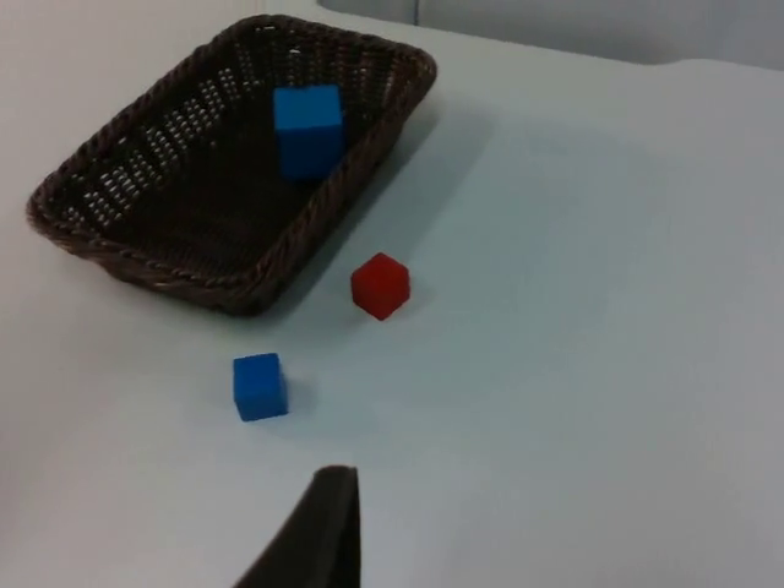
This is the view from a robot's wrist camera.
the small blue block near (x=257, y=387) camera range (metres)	0.44
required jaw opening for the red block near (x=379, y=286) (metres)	0.04
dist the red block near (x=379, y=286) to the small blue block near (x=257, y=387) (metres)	0.11
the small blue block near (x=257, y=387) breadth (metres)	0.03
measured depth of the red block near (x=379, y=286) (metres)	0.50
